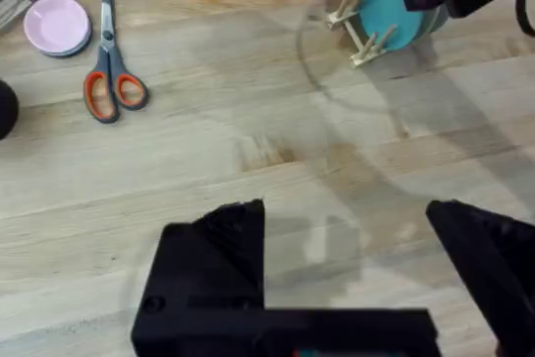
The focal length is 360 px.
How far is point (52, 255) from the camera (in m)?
0.438
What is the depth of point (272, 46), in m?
0.507
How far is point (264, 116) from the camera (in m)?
0.490
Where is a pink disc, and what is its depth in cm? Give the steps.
Pixel: (56, 20)
Edge pixels: (24, 26), (88, 26)
Apparent size = 88 - 24 = 64 px
True size ≈ 8.0 cm
Depth = focal length * true size / apparent size = 360 * 8.0 / 64 = 45.0 cm
